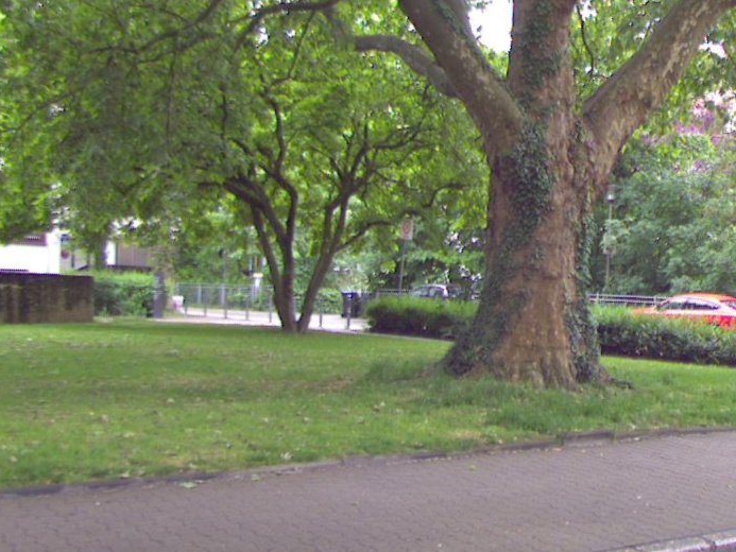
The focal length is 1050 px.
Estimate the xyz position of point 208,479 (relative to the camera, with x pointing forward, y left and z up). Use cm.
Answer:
(782, 113, -142)

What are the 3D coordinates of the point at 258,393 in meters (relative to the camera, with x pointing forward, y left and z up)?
(11.70, 1.16, -1.23)

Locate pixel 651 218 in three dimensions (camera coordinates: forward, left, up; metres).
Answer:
(33.72, -9.29, 1.84)

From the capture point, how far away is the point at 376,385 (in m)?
12.0

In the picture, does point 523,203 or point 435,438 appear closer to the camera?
point 435,438

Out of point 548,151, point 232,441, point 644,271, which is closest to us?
point 232,441

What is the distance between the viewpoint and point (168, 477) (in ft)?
25.3

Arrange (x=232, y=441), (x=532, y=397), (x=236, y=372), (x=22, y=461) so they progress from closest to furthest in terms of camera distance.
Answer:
1. (x=22, y=461)
2. (x=232, y=441)
3. (x=532, y=397)
4. (x=236, y=372)

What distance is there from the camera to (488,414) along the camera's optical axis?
1027 centimetres

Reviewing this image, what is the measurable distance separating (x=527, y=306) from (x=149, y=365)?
5.83m

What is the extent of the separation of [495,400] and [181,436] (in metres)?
3.60

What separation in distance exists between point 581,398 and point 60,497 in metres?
5.95

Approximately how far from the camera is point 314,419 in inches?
386

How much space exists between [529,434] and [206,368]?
6.54 m

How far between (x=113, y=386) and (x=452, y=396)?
3.95 metres

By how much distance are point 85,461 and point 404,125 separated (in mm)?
19170

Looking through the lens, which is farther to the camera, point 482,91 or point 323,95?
point 323,95

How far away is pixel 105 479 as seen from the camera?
7458 mm

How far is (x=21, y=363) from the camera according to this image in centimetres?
1484

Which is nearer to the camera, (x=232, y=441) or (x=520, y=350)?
(x=232, y=441)

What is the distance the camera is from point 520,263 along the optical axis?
12152mm

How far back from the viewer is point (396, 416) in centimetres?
994

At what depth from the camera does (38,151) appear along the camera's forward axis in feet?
74.7
